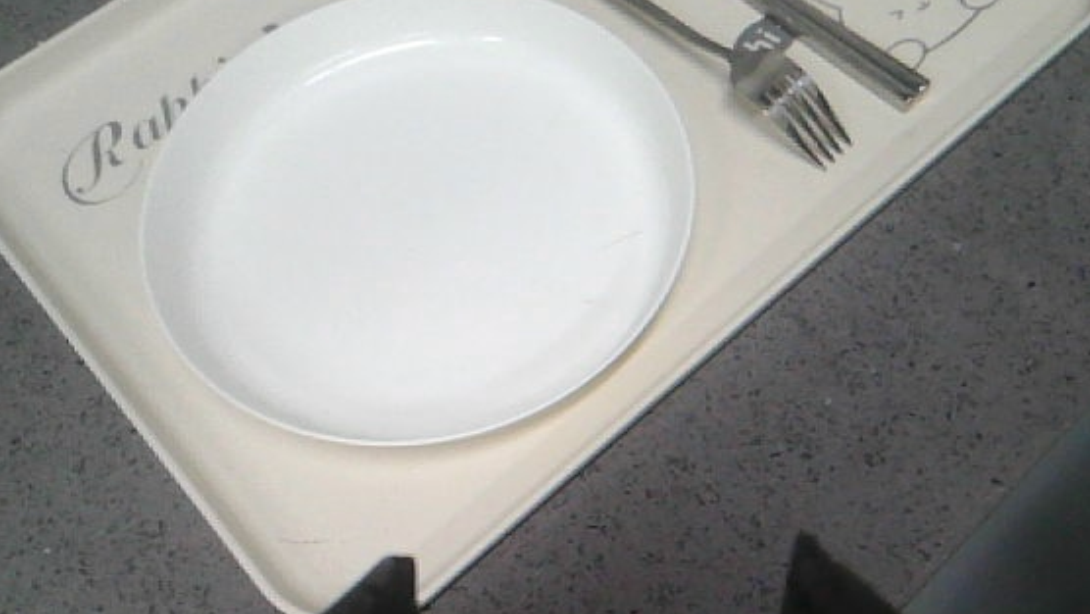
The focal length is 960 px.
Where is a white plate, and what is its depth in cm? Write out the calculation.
Position in the image: (418, 212)
Edge pixels: (144, 213), (691, 213)
Span in the image = 691 − 144 = 547 px
Physical span ≈ 18.3 cm
Depth = focal length × physical span ÷ span in the image = 960 × 18.3 ÷ 547 = 32.1 cm
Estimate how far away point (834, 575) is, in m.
0.105
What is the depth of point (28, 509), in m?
0.303
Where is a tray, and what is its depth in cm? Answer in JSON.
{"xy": [304, 509], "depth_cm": 29.7}
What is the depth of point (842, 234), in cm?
32.1
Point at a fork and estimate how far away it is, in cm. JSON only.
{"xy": [765, 77], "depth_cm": 33.8}
